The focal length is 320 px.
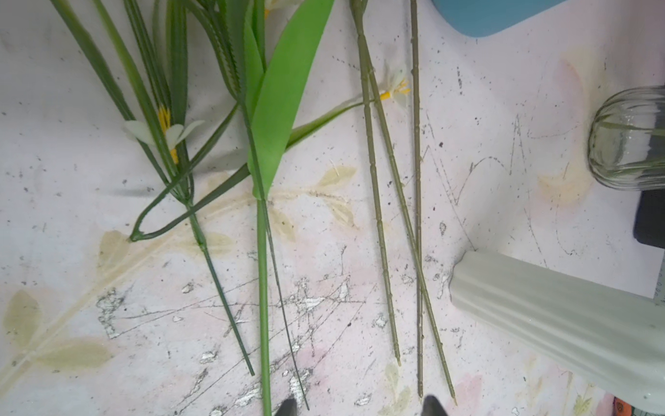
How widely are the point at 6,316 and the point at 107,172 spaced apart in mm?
74

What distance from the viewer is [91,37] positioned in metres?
0.160

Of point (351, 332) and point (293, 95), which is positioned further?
point (351, 332)

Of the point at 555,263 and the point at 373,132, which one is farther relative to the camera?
the point at 555,263

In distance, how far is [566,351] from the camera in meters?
0.186

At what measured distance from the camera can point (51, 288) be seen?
162mm

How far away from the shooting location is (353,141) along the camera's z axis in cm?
22.1

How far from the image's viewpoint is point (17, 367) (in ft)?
0.524

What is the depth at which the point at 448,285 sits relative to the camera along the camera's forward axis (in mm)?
278

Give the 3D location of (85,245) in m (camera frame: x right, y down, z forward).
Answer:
(-0.117, 0.018, 0.166)

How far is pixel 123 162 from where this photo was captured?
0.554ft

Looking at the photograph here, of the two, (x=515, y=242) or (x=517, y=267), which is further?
(x=515, y=242)

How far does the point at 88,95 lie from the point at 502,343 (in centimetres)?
38.3

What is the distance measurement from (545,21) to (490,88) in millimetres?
90

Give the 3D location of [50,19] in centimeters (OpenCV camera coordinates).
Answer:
(-11.7, -7.3, 15.3)

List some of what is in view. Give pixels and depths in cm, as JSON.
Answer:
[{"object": "flowered mat", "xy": [54, 352], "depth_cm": 16.5}, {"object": "white vase", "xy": [580, 332], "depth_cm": 17.9}]

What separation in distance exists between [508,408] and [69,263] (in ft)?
1.388

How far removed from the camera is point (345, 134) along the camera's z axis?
0.218 meters
